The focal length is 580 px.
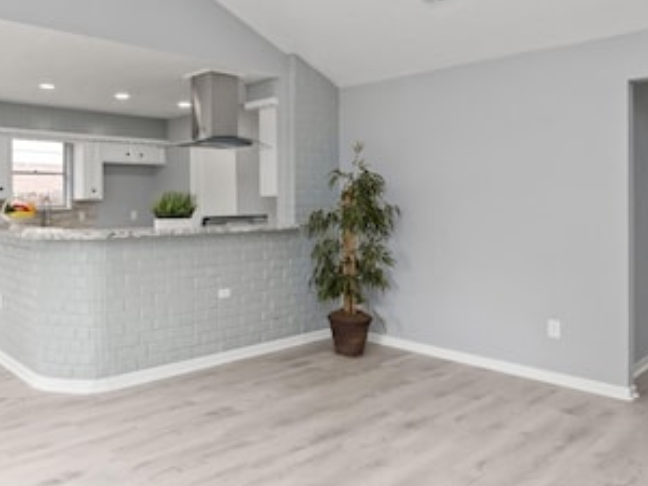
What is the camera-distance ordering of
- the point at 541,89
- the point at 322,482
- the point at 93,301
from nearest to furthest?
the point at 322,482 → the point at 93,301 → the point at 541,89

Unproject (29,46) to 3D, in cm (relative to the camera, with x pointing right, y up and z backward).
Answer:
(-220, 147, -390)

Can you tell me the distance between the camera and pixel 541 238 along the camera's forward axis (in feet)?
15.0

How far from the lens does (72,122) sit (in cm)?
666

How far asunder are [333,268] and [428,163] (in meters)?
1.21

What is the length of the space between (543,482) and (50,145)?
20.3 ft

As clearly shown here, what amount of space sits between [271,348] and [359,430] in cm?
173

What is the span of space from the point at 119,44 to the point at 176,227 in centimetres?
143

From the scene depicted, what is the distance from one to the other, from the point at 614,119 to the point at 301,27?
2.37m

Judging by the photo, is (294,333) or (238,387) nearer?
(238,387)

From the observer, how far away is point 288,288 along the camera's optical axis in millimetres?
5173

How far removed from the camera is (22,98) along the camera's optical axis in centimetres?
584

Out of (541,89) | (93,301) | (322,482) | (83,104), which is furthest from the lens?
(83,104)

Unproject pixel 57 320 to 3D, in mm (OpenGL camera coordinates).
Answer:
(-1866, -541, -3795)

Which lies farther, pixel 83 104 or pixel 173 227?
pixel 83 104

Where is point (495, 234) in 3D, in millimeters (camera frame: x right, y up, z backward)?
(1280, 88, -4782)

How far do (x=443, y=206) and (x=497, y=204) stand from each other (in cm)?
45

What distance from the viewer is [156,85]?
546cm

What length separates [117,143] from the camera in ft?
23.6

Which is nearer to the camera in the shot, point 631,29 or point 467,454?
point 467,454

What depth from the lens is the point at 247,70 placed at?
4885mm

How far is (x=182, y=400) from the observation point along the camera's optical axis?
3.74 m

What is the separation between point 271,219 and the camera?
555 centimetres
